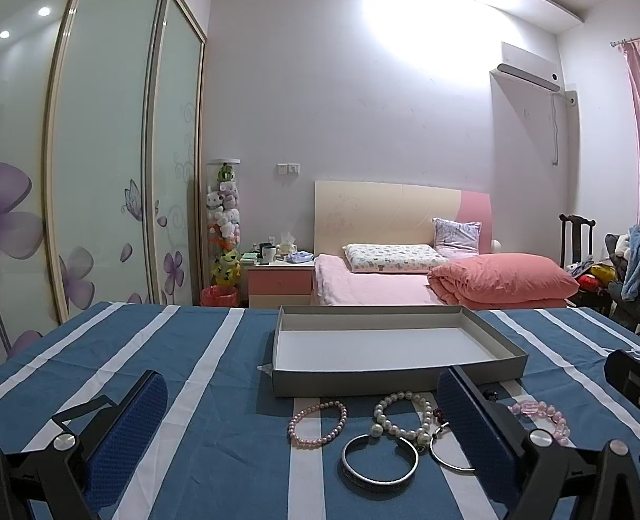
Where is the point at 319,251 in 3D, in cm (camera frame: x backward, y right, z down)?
(-240.2, -0.6, -6.6)

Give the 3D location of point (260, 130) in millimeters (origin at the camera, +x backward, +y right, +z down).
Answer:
(-2287, -434, -980)

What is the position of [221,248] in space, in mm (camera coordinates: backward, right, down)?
(-2250, -699, -87)

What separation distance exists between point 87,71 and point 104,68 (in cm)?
13.6

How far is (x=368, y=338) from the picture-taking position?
0.486 m

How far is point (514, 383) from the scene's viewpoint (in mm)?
347

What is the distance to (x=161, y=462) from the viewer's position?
0.696ft

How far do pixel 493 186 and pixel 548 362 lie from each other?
252.1 centimetres

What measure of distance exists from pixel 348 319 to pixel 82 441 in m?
0.480

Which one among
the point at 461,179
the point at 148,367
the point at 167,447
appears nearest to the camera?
the point at 167,447

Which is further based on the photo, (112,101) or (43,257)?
(112,101)

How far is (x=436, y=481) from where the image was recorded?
210mm

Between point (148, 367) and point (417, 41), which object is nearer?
point (148, 367)

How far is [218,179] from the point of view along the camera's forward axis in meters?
2.175

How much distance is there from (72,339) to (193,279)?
1940 mm

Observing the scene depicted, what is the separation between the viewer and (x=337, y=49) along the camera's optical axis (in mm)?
2202

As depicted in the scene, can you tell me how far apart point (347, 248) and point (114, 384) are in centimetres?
200.1

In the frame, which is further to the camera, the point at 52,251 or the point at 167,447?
the point at 52,251

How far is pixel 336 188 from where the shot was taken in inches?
92.88

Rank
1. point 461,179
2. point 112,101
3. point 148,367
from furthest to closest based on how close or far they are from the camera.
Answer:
point 461,179 > point 112,101 > point 148,367

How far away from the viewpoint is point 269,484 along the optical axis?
0.685ft

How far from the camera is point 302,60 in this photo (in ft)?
7.233

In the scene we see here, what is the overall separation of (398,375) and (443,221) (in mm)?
2238
